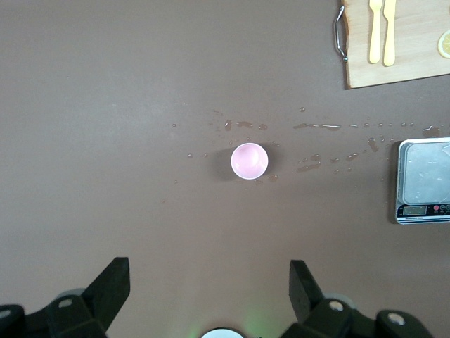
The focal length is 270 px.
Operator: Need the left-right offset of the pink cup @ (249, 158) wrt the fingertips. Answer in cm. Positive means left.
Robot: -5.7
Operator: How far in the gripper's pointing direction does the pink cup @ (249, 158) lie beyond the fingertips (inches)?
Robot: 17.0
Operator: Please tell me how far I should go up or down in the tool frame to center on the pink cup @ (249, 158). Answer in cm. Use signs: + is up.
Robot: 5.5
